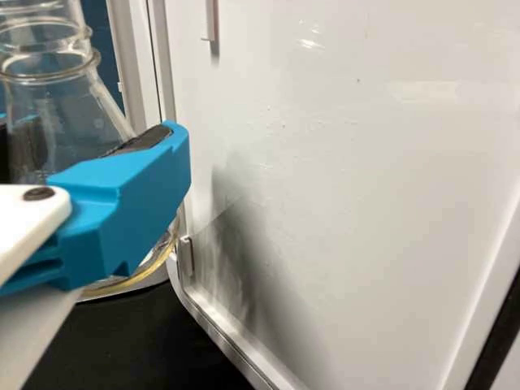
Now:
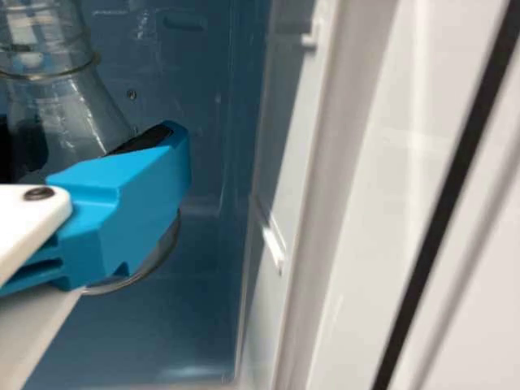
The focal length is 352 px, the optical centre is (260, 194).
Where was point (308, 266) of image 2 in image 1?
[135, 108]
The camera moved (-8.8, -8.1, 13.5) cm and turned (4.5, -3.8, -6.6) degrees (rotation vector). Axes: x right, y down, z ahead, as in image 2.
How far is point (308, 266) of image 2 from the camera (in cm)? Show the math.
Same point in image 1: (135, 108)
Lens distortion: small
Without the rotation = (135, 108) rotated by (-4.5, 3.8, 6.6) degrees = (171, 126)
Parallax in y = 126 - 266 = -140 px
Pixels from centre = 126 - 194 = -68 px
Depth = (focal length * move down - pixels from centre * move ahead) / parallax = (352 * (-8.1) - (-68) * 13.5) / (-140) = (-2851.2 - (-918)) / (-140) = -1933.2 / (-140) = 13.8 cm
